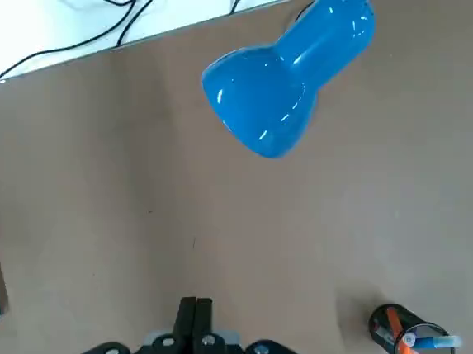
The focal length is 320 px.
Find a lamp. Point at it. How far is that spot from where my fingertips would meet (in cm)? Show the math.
Where the fingertips would meet: at (199, 311), depth: about 15.6 cm
Lamp: at (290, 78), depth: about 25.7 cm
Forward = object depth - fingertip depth = 25.7 - 15.6 = 10.1 cm
Right of the fingertips: about 6.8 cm
Down from the fingertips: about -15.2 cm
Distance = sqrt(forward^2 + right^2 + down^2) = sqrt(10.1^2 + 6.8^2 + (-15.2)^2) = 19.5 cm
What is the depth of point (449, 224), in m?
0.563
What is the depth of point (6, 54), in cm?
58.1
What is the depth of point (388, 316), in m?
0.546
